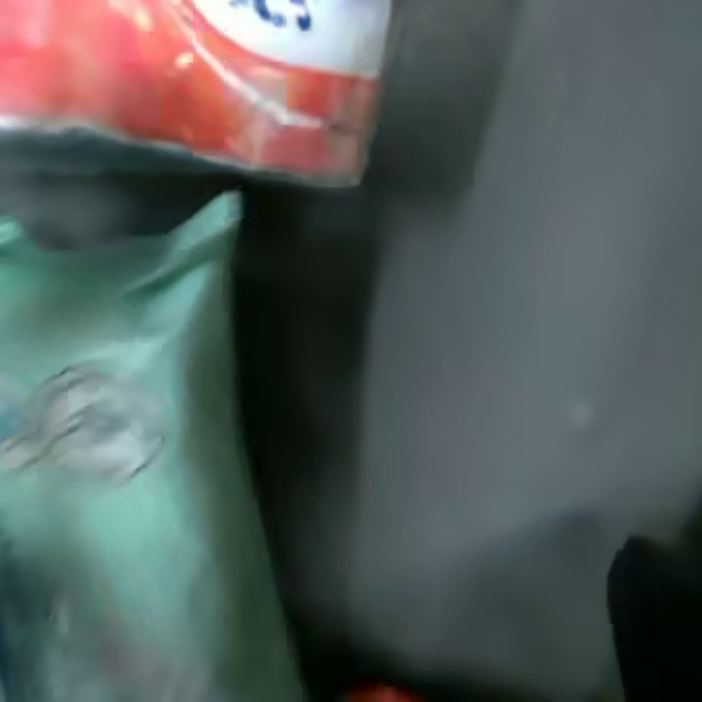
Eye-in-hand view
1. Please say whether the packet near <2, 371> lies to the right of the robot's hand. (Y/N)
N
